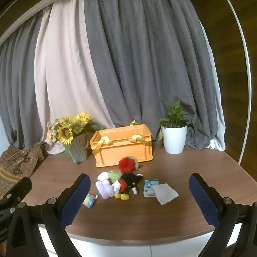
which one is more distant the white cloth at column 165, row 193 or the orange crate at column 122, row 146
The orange crate

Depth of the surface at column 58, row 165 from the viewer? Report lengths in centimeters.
66.4 cm

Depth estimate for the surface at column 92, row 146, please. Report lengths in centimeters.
56.4 cm

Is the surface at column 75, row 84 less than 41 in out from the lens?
Yep

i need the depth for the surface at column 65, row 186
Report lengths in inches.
18.8 in

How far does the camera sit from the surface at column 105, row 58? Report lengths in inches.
24.2 in

